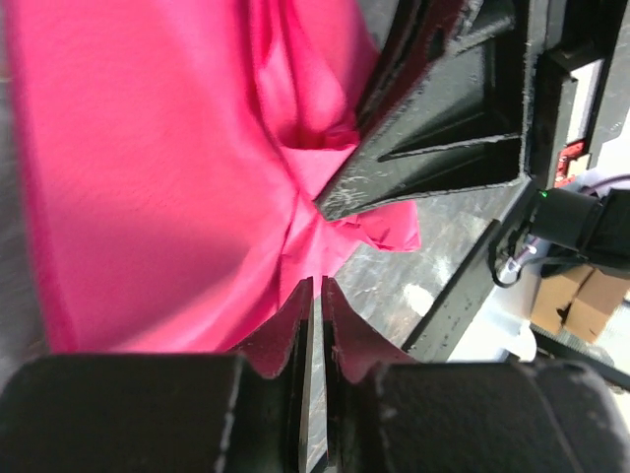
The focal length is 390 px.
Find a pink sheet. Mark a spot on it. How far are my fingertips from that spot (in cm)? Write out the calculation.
Where the fingertips would meet: at (316, 286), depth ≈ 14.9 cm
Pink sheet: at (184, 125), depth ≈ 11.5 cm
Forward = object depth − fingertip depth = 11.5 − 14.9 = -3.4 cm
Right of the fingertips ≈ -3.9 cm
Down from the fingertips ≈ -5.2 cm
Distance = √(forward² + right² + down²) = √((-3.4)² + (-3.9)² + (-5.2)²) = 7.3 cm
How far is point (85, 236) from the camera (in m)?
0.105
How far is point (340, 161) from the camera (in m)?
0.147
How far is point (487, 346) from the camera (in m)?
0.602
